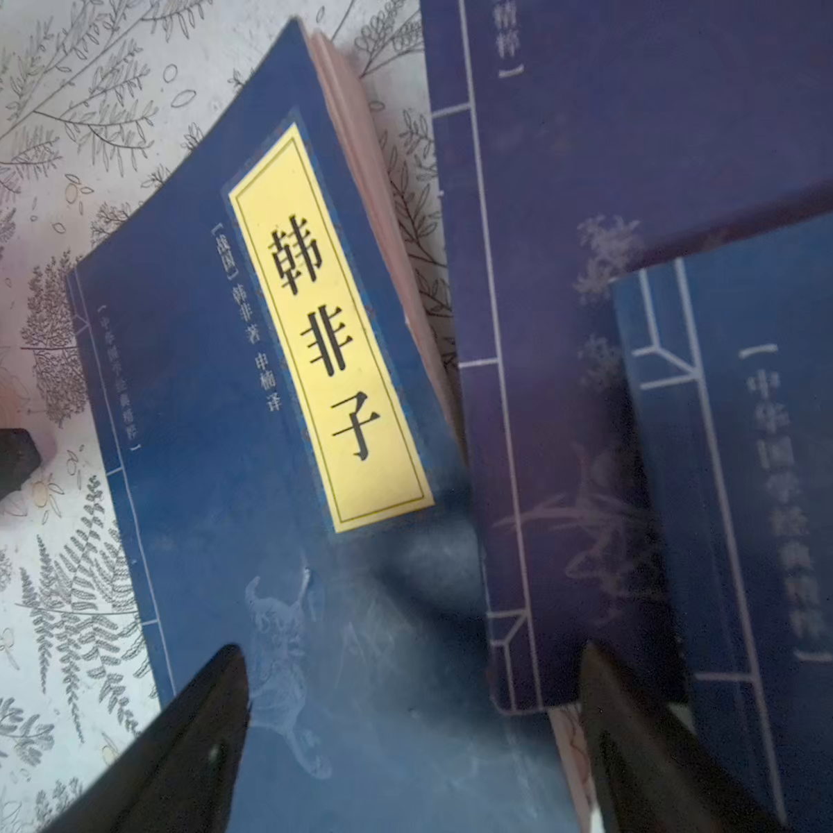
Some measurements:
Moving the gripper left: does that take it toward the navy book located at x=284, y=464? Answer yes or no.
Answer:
Yes
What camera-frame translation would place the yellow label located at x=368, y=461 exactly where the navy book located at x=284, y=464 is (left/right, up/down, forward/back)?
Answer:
2.4cm to the left / 0.2cm down / 1.1cm forward
